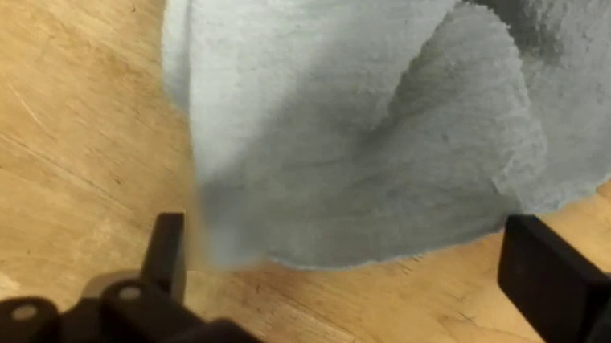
Estimate how far from the lens the towel at pixel 344,22 is. Give it in cm.

approx. 16 centimetres

